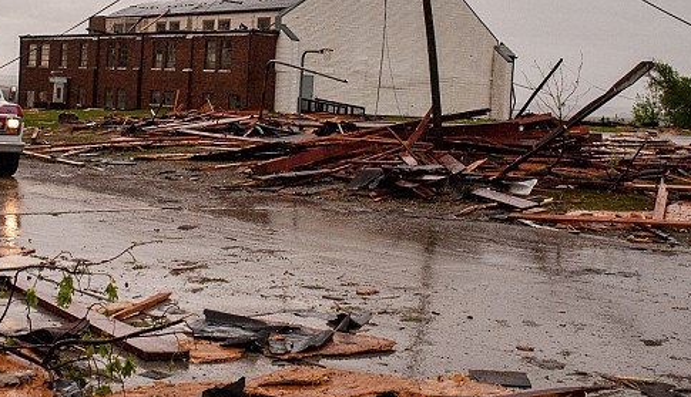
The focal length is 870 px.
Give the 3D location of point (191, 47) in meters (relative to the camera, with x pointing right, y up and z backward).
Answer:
(-10.85, 10.64, -60.19)

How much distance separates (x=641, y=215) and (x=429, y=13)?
6.29 meters

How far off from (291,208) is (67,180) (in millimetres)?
6115

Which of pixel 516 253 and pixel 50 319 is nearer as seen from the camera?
pixel 50 319

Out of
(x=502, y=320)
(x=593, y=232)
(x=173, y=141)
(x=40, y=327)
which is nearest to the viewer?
(x=40, y=327)

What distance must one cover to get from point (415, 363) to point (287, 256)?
13.9 feet

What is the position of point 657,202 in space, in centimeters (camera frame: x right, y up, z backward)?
(504, -6, -1457)

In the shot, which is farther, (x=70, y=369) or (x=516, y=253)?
(x=516, y=253)

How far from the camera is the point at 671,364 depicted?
608 centimetres

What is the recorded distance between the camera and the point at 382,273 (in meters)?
9.12

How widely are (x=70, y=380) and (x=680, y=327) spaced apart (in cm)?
482

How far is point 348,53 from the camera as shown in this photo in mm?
61293

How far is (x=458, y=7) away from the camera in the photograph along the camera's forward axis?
6297 centimetres

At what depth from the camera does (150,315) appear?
6667 millimetres

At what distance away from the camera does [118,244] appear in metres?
10.1

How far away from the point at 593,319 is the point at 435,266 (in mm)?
2547

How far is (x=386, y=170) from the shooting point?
16.9m

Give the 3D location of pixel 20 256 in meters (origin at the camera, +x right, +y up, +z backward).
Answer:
(-3.31, -0.60, -8.65)

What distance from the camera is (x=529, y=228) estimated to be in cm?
1345

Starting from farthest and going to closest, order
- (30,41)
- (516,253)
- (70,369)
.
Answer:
(30,41) > (516,253) > (70,369)

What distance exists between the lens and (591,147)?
21355mm

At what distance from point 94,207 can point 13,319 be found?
297 inches

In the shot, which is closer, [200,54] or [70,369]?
[70,369]
